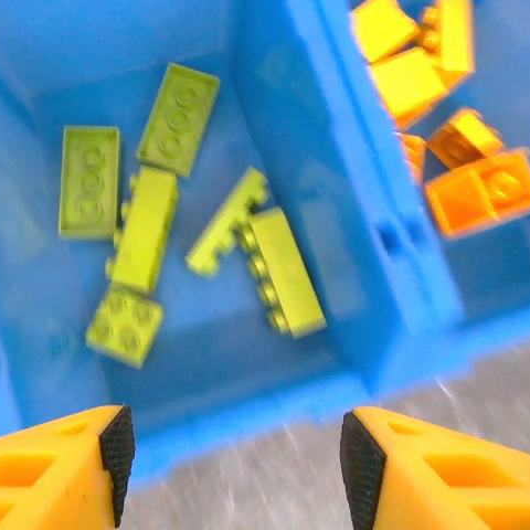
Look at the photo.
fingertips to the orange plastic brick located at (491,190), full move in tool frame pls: 0.139m right, then 0.006m up, then 0.164m forward.
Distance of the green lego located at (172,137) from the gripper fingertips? About 0.199m.
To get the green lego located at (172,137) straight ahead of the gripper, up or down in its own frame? Up.
